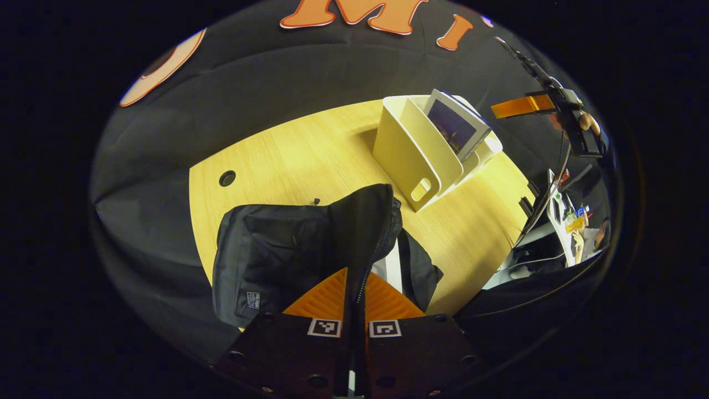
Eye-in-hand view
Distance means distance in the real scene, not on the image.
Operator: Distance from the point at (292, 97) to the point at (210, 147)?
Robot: The distance is about 30.2 cm.
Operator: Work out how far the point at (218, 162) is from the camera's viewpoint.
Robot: Estimated at 41.9 cm.
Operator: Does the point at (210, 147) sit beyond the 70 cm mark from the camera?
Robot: No
